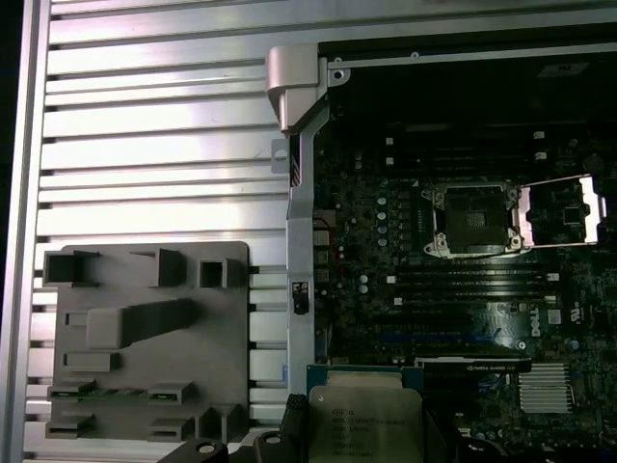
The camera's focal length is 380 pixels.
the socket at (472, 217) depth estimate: 0.37 m
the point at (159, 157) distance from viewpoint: 0.44 m
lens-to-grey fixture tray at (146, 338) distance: 0.31 m
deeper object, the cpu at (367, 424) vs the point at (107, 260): The point at (107, 260)
